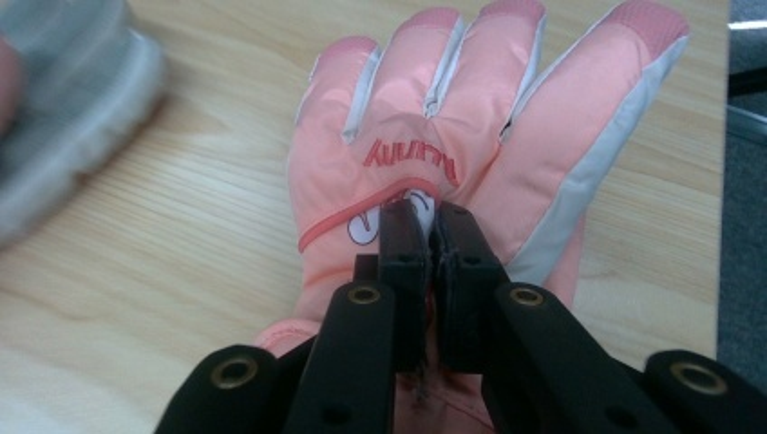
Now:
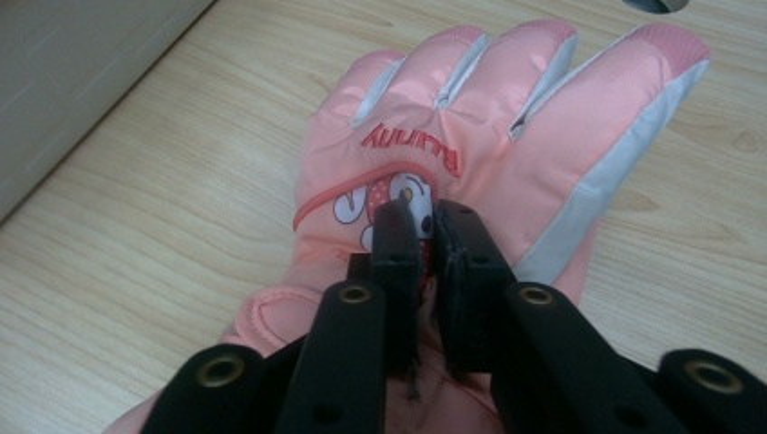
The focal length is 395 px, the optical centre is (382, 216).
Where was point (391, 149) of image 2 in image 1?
moved
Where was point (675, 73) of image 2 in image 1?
moved
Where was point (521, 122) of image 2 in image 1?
moved
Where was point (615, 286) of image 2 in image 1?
[143, 208]
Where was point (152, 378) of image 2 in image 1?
out of view
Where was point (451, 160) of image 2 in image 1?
moved
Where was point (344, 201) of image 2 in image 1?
moved
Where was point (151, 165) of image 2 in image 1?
out of view
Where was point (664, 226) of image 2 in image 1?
[226, 149]
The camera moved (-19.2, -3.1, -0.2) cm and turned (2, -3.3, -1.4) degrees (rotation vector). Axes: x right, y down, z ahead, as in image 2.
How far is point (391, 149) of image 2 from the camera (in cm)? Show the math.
Match in image 1: it moved, so can't triangulate
Depth by eye: about 12.9 cm
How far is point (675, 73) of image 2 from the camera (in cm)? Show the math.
Match in image 1: it moved, so can't triangulate
Depth by eye: about 11.2 cm
